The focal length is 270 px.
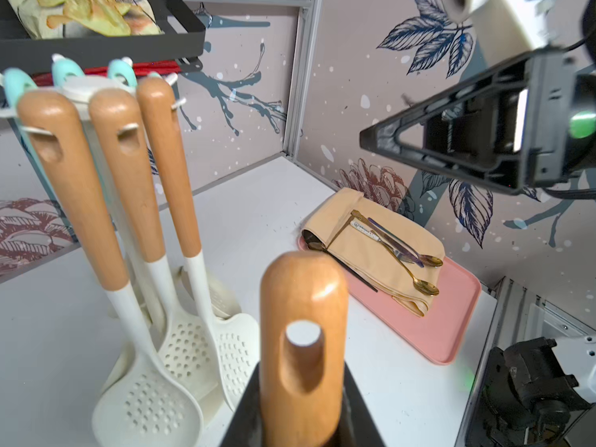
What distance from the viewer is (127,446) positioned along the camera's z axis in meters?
0.281

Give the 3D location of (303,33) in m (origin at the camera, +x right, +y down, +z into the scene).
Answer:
(0.014, -0.493, 0.738)

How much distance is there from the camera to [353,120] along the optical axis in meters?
0.772

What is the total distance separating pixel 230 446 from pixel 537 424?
19.68 inches

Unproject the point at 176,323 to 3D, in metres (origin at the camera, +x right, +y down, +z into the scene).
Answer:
(-0.128, 0.098, 0.285)

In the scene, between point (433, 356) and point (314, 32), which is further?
point (314, 32)

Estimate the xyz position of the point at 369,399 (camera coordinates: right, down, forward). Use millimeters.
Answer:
(116, 266, 442)

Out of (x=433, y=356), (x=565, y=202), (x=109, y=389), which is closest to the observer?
(x=109, y=389)

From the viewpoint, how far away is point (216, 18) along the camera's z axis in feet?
1.911

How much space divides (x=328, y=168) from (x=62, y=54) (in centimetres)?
71.4

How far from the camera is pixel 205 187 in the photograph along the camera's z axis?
29.86 inches

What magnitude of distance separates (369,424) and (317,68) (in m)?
0.853

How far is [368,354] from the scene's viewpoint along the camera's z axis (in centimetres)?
49.2

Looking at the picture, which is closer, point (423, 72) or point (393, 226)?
point (423, 72)

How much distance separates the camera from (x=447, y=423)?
0.436m

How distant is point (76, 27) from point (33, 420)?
0.465 meters

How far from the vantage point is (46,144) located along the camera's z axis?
125 millimetres

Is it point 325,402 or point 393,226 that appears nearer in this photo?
point 325,402

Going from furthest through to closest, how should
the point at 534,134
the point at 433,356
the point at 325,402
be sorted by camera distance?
1. the point at 433,356
2. the point at 534,134
3. the point at 325,402

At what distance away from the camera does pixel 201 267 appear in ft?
0.767

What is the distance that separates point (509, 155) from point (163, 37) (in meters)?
0.418

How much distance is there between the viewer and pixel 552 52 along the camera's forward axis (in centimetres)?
12.4

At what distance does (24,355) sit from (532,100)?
64.0 cm
